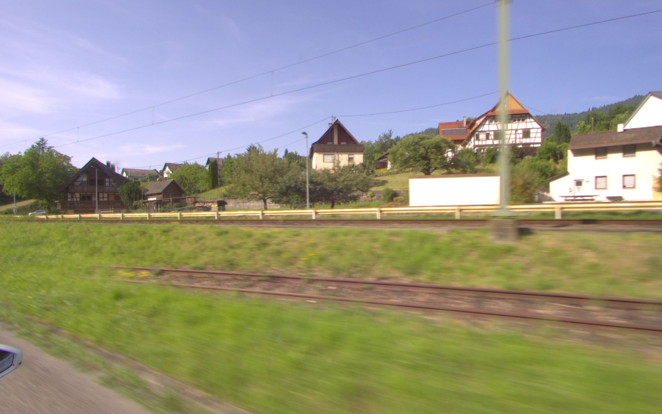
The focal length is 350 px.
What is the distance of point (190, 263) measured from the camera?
997cm

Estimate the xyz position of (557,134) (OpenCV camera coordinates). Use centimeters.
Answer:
(4590, -1403, 7091)

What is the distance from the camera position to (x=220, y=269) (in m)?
9.68

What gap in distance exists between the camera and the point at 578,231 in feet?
27.6

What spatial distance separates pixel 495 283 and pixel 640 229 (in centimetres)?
506

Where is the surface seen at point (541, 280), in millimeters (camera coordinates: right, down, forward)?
(3981, 1332, 6554)

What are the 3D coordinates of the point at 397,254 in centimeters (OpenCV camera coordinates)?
(163, 113, 857)

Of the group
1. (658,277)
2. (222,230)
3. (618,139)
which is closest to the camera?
(658,277)

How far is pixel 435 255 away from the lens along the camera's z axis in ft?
27.4

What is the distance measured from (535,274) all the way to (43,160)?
8598 centimetres

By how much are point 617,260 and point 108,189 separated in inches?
2636

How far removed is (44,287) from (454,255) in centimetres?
827

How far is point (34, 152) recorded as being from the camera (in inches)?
2572

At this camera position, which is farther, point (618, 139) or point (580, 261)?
point (618, 139)

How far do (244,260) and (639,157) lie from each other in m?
36.8

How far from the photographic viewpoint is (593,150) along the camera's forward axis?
1296 inches

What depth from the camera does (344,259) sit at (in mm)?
8728

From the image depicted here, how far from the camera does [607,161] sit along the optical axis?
32.3 metres

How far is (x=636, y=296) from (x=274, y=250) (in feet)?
26.2

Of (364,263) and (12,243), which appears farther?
(12,243)

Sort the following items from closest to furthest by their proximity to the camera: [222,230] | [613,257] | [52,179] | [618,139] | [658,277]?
[658,277] → [613,257] → [222,230] → [618,139] → [52,179]

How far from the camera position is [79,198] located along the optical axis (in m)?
54.4

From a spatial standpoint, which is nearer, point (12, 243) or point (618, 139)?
point (12, 243)
